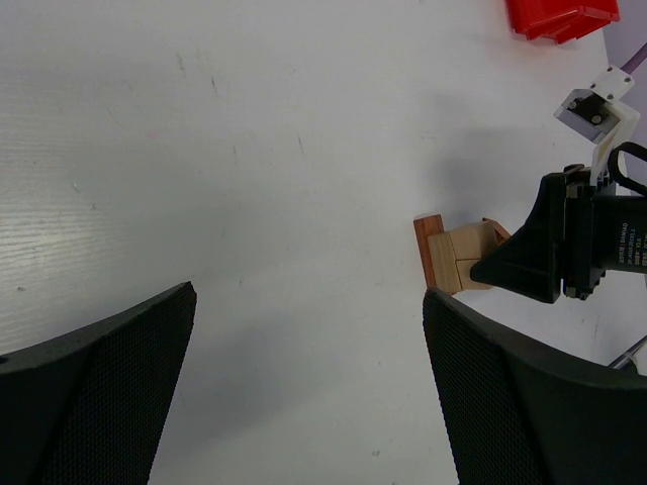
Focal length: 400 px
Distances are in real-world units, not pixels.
(1) Calculate the distance from the spot at (397,427) to the spot at (209,153).
Solution: 31.2 centimeters
(2) Which one is closer to the lens, the spot at (269,28) or the spot at (432,303), in this image?
Solution: the spot at (432,303)
(3) Guess how far the spot at (337,113) is from the lens.
Solution: 38.1 centimeters
(4) How far away does the spot at (397,427) sit from the point where this was shot?
Solution: 39.1 centimeters
(5) Of the spot at (209,153) and the spot at (28,212), which one is farther from the camera?
Solution: the spot at (209,153)
(6) Based on this photo, what's the distance between the spot at (28,212) and the spot at (432,303)?
Solution: 24.8 centimeters
